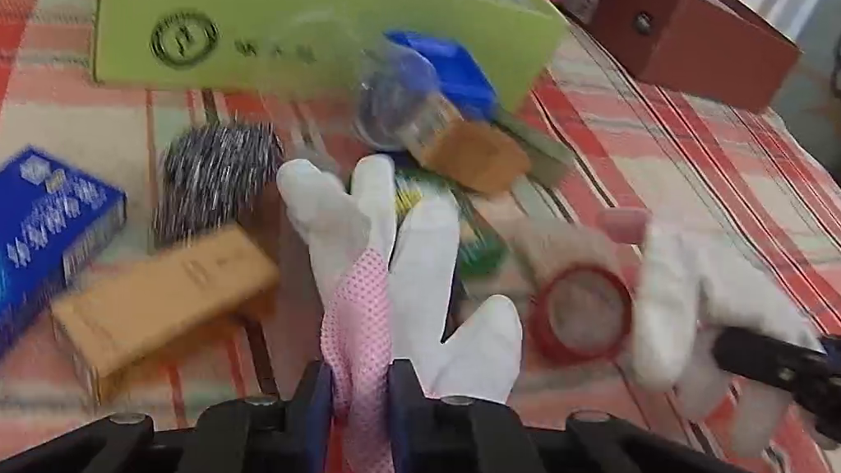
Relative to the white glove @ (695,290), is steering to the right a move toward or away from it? Toward
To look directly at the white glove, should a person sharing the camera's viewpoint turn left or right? Right
